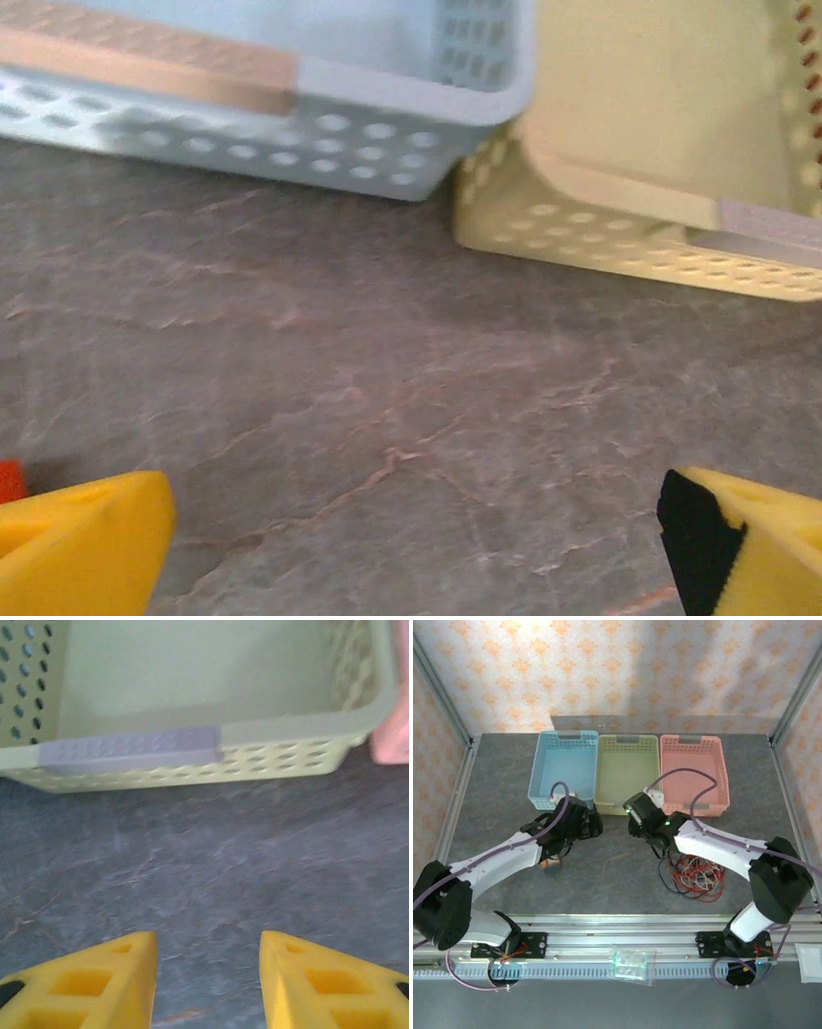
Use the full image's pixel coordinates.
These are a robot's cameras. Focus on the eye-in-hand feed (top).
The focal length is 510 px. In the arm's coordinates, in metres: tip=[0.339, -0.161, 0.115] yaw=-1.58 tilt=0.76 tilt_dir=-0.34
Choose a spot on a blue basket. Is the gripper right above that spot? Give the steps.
Blue basket: pixel (322, 103)
Going straight down, the gripper lands at: (333, 470)
Offset right in the picture ≈ -0.017 m
Offset up in the picture ≈ 0.100 m
Picture right, in the arm's axes = (cos(yaw), sin(yaw)) = (cos(-1.58), sin(-1.58)) = (-0.009, -1.000)
Picture up, in the arm's axes = (-sin(yaw), cos(yaw)) = (1.000, -0.009)
Move = offset right × picture right + offset up × picture up = -0.017 × (-0.009, -1.000) + 0.100 × (1.000, -0.009) = (0.100, 0.016) m
Target = tip + move = (0.339, -0.161) + (0.100, 0.016) = (0.439, -0.145) m
Length of the move = √(0.100² + 0.016²) = 0.101 m
Lined up (within 0.02 m)? 0.101 ≥ 0.02, so no
